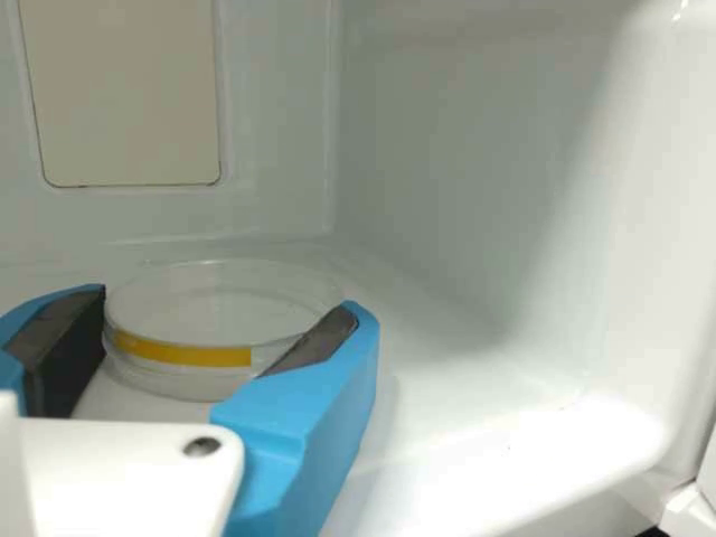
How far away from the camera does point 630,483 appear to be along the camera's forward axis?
0.531 feet

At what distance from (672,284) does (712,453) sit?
59mm

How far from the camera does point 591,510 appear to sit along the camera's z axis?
0.156 meters

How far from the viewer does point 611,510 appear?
161 mm

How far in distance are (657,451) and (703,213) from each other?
7.7 cm

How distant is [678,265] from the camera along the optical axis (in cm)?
15.7

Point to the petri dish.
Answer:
[212,324]

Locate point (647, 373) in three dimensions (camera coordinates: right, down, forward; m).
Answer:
(0.097, 0.035, 0.170)

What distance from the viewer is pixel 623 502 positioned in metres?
0.164

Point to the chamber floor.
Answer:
[470, 393]

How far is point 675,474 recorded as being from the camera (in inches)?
6.76

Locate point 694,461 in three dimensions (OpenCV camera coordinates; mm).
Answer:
(115, 66, 172)

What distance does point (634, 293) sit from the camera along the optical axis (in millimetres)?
171

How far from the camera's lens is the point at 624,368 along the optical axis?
6.99 inches
